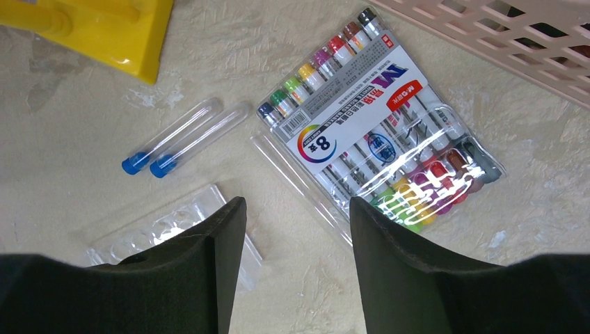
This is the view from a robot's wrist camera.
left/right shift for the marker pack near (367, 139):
right by 46 millimetres
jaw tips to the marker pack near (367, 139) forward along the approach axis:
59 millimetres
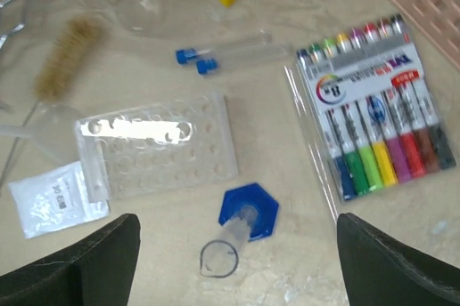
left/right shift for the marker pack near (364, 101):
right by 108 millimetres
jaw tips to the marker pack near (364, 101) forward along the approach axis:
181 millimetres
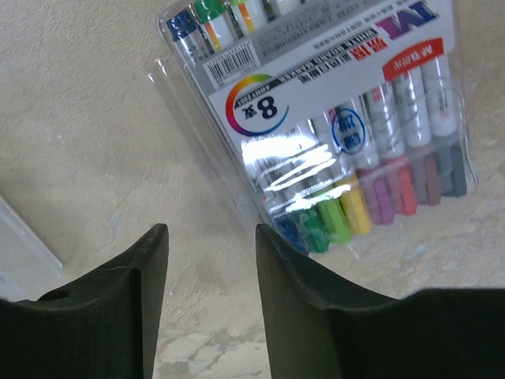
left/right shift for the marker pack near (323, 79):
right by 44 millimetres
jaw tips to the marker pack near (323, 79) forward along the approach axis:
37 millimetres
